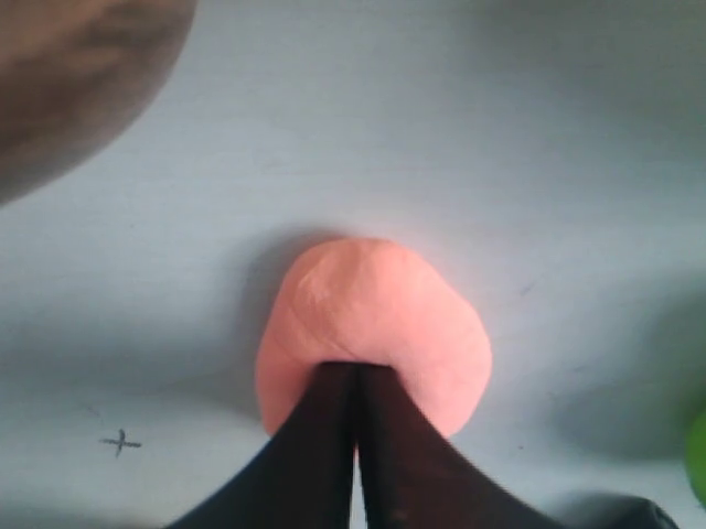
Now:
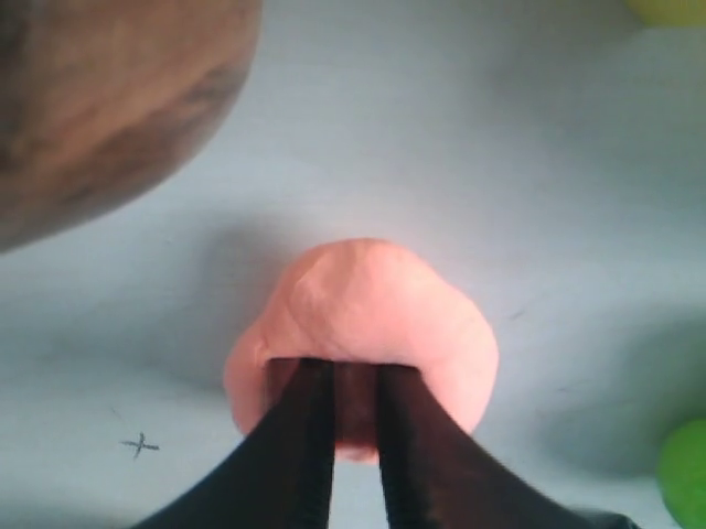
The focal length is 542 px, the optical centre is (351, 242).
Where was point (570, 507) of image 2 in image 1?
[588, 493]
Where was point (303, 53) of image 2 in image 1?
out of view
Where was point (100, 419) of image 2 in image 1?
[76, 417]
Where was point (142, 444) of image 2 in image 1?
[123, 442]
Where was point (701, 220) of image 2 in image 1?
out of view
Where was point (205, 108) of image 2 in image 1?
[119, 58]
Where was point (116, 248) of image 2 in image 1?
[72, 233]
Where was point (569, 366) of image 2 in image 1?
[584, 343]
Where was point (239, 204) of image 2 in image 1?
[205, 178]
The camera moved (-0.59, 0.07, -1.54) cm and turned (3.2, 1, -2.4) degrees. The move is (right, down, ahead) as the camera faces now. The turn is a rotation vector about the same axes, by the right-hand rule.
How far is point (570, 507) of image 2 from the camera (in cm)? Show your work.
Same point in image 1: (588, 493)
Lens distortion: small
Corrected for the turn = (588, 493) rotated by (-3.2, -1, 2.4) degrees = (572, 539)
Disparity in y = 539 - 507 = 32 px
Pixels from centre = 539 - 242 = 297 px
Depth = (focal length * move down - pixels from centre * move ahead) / disparity = (542 * 0.07 - 297 * (-1.54)) / 32 = (37.94 - (-457.38)) / 32 = 495.32 / 32 = 15.5 cm
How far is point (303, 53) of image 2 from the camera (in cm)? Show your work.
Same point in image 1: out of view, so can't triangulate
Depth by eye: about 12.0 cm
